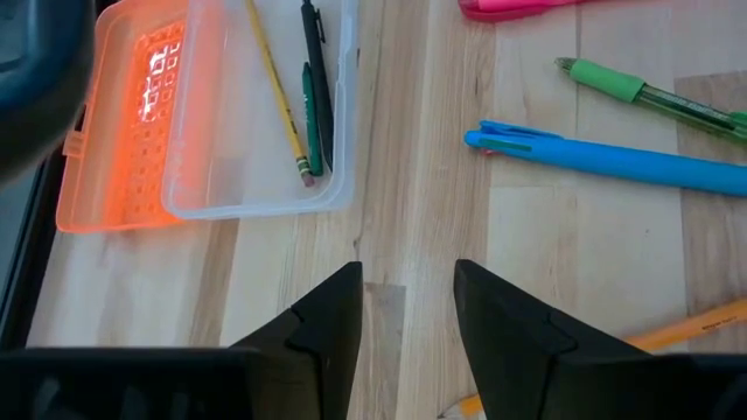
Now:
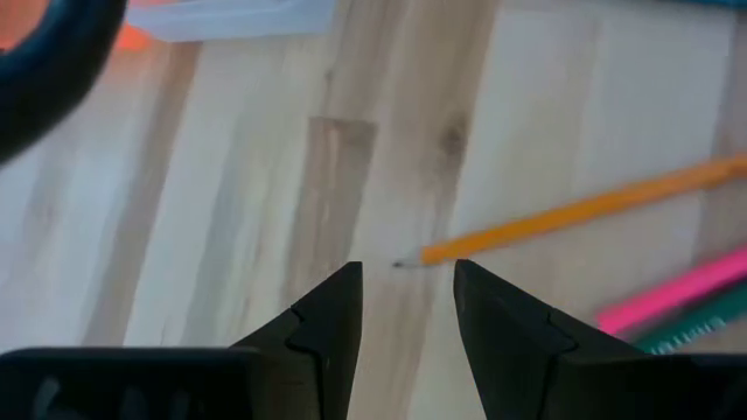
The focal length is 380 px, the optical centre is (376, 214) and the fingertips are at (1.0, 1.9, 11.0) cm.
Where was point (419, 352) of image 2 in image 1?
out of view
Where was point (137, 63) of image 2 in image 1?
[182, 230]
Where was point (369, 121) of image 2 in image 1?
[396, 285]
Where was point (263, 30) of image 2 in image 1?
[294, 209]
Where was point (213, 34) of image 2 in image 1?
[250, 214]
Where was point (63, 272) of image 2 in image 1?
out of view
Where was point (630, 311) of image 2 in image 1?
out of view
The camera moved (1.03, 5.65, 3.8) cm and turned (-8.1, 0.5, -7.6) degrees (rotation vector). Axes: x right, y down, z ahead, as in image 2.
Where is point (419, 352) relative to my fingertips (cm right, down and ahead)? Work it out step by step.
Match in image 1: out of view, so can't triangulate
Estimated depth ≈ 16.5 cm
Right of the camera = (x - centre x) × depth / focal length = (419 - 376) × 16.5 / 380 = 1.9 cm
Down from the camera = (y - centre y) × depth / focal length = (352 - 214) × 16.5 / 380 = 6.0 cm
From the fingertips = (right, down, depth) - fingertips = (1.9, 6.0, 16.5) - (1.0, 1.9, 11.0) = (0.9, 4.1, 5.5) cm
Between the fingers? no
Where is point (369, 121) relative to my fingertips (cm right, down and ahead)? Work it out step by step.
Match in image 1: (396, 285)
Lens distortion: small
With the camera's turn undone = (396, 285) rotated by (8.1, -0.5, 7.6) degrees = (386, 232)
Parallax in y = 232 - 121 = 111 px
Pixels from centre = 232 - 214 = 18 px
Depth = (focal length × move down - pixels from centre × move ahead) / parallax = (380 × 5.65 - 18 × 3.8) / 111 = (2147 - 68.4) / 111 = 2078.6 / 111 = 18.7 cm
Right of the camera = (x - centre x) × depth / focal length = (369 - 376) × 18.7 / 380 = -0.3 cm
Down from the camera = (y - centre y) × depth / focal length = (121 - 214) × 18.7 / 380 = -4.6 cm
From the fingertips = (right, down, depth) - fingertips = (-0.3, -4.6, 18.7) - (1.0, 1.9, 11.0) = (-1.3, -6.5, 7.7) cm
Between the fingers? no
